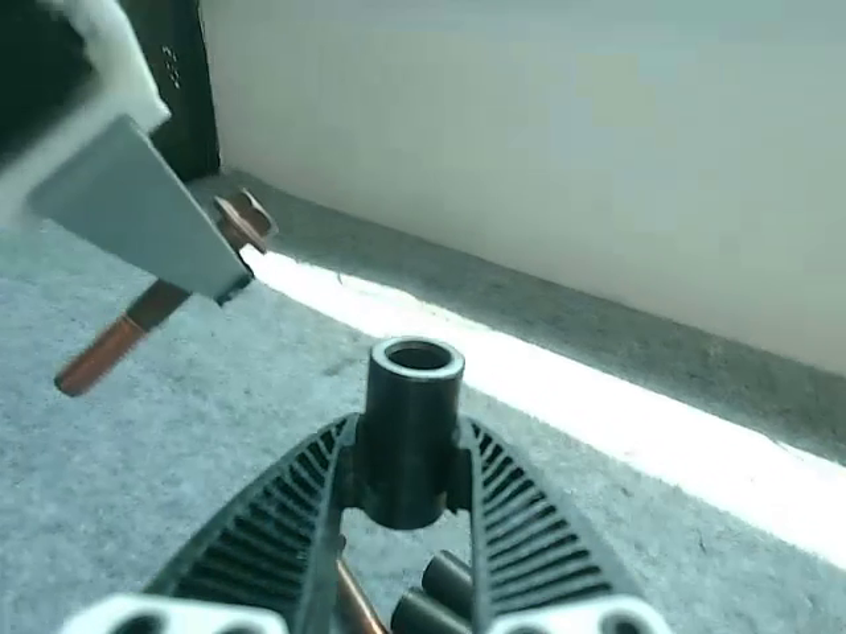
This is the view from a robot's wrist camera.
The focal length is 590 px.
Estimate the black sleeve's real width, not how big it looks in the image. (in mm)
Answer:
17 mm
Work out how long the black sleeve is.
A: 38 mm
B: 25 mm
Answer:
A
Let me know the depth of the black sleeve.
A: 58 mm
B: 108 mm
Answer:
B
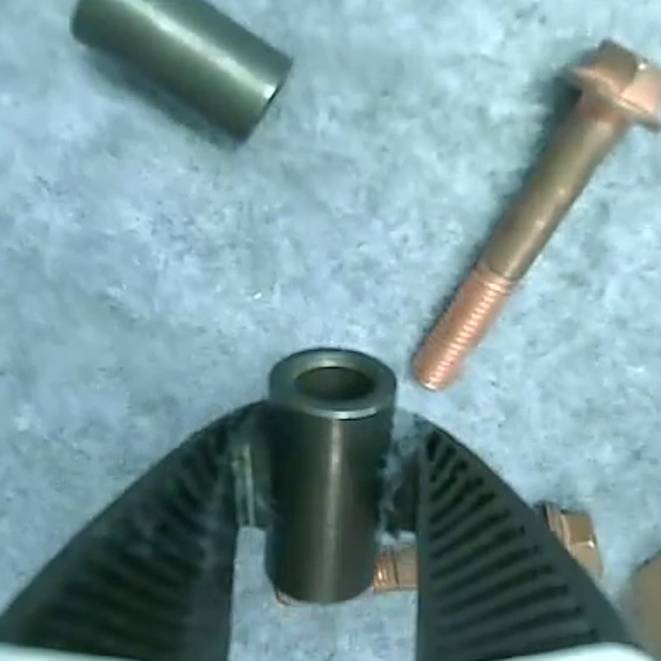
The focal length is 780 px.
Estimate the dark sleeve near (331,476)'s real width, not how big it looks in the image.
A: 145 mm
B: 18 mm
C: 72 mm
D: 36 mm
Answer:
B
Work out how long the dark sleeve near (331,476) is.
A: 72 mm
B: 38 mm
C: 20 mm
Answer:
B
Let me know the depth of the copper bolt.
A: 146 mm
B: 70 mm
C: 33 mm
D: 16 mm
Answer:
A
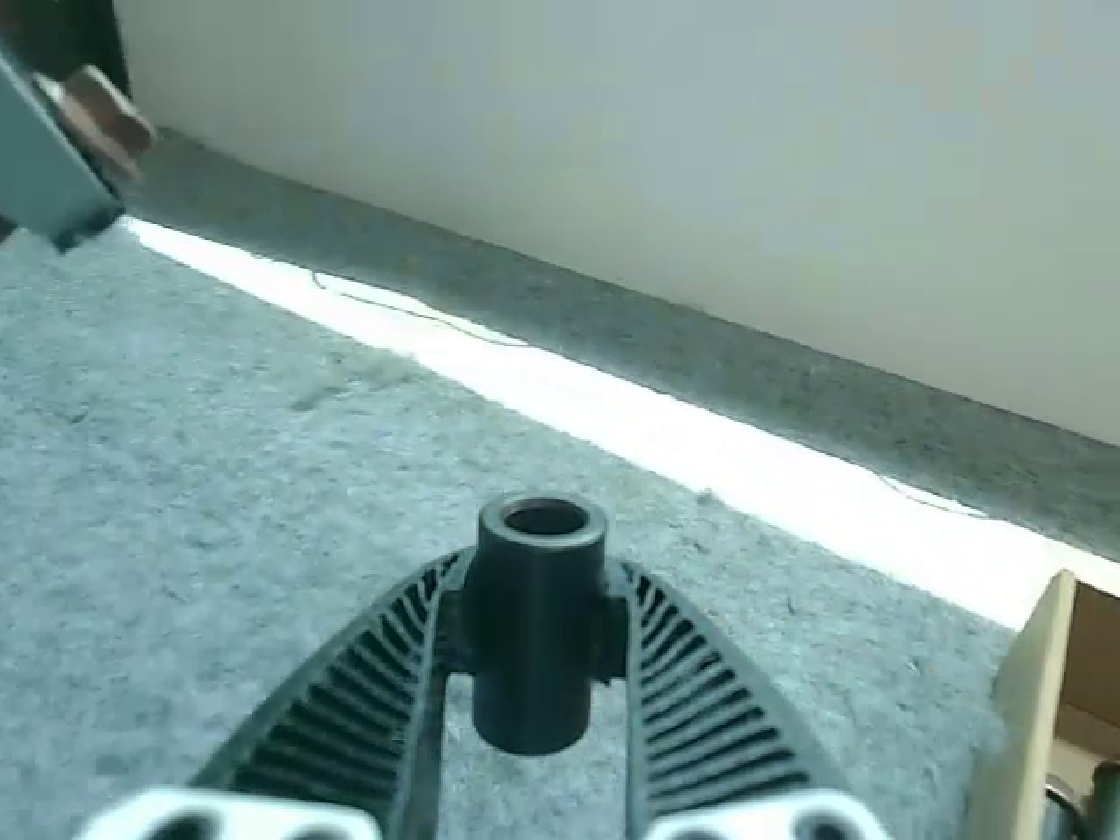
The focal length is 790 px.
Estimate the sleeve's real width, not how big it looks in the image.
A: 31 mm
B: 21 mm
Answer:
B
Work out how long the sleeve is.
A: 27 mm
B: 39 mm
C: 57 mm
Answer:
B
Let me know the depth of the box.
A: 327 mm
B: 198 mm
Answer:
B
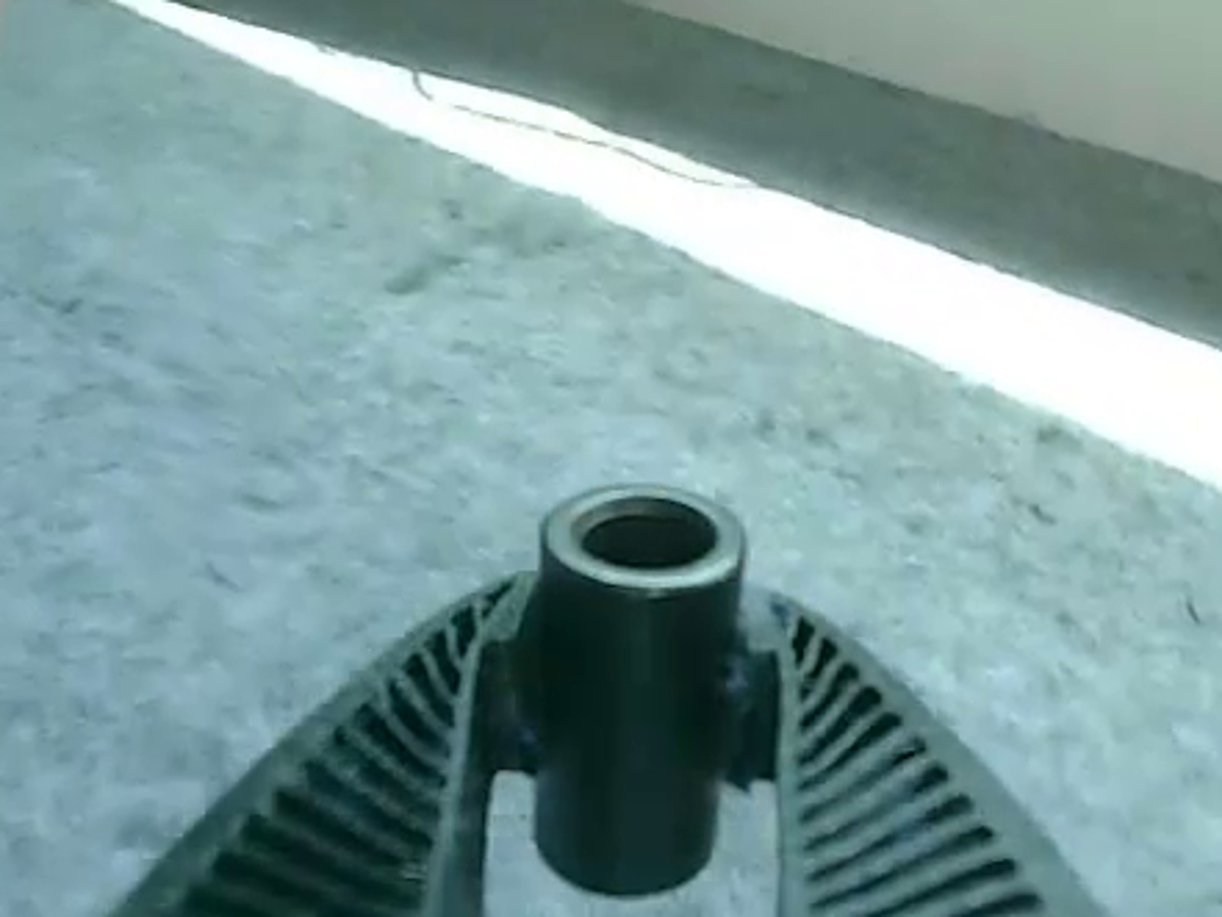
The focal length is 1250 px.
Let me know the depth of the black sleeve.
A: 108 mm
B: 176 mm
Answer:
A
